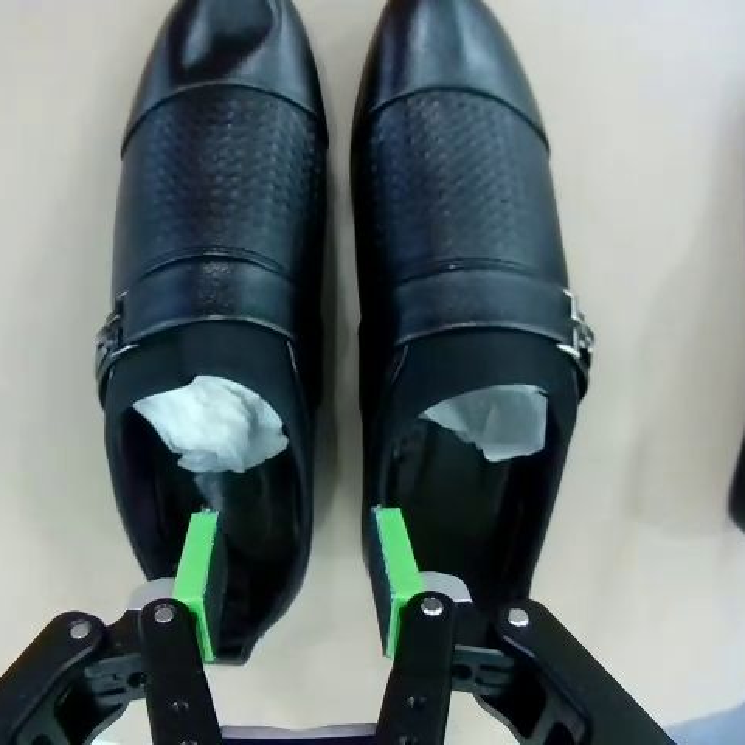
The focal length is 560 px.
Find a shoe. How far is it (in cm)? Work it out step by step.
Position in the image: (222, 197)
Endpoints: (106, 325), (320, 332)
Span in pixels = √((320 - 106)² + (332 - 325)²) = 214 px
Actual span ≈ 7.2 cm
Depth = focal length × actual span / span in pixels = 560 × 7.2 / 214 = 18.8 cm
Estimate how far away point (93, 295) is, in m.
0.250
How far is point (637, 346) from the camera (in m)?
0.243
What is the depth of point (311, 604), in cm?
28.1
